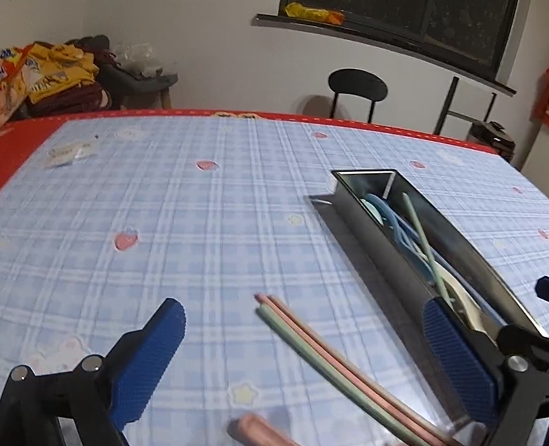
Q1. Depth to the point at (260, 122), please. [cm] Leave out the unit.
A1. 52.6

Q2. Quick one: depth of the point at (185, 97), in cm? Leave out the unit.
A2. 117.3

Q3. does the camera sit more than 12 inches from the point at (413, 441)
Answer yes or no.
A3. no

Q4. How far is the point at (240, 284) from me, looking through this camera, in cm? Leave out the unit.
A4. 24.2

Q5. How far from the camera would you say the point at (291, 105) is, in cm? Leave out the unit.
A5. 127.9

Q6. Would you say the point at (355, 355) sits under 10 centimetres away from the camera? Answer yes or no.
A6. no

